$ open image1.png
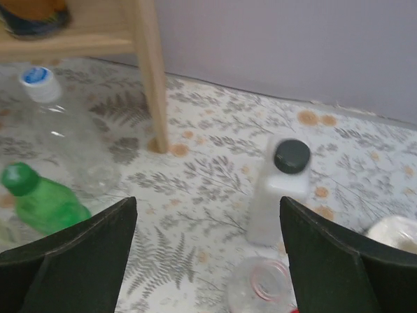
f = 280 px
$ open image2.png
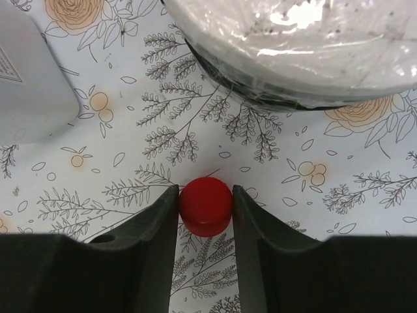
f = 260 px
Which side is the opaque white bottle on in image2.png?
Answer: Left.
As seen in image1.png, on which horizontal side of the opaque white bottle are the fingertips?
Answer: Left.
